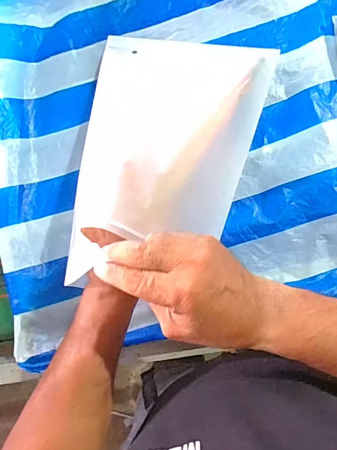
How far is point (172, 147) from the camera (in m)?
0.341
